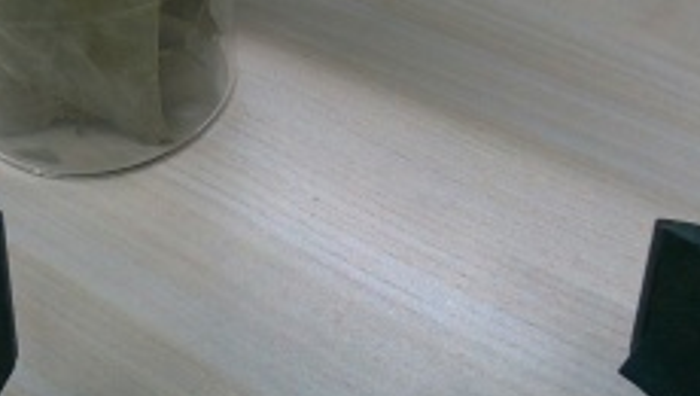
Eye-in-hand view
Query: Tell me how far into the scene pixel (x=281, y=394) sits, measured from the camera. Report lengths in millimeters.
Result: 112 mm
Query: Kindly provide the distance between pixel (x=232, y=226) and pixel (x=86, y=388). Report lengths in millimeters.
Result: 41 mm
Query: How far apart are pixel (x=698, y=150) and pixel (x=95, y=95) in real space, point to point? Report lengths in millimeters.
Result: 129 mm
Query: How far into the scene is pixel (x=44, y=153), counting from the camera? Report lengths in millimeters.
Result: 129 mm
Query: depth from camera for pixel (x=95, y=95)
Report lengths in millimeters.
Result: 120 mm
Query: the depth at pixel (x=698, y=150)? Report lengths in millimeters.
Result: 155 mm
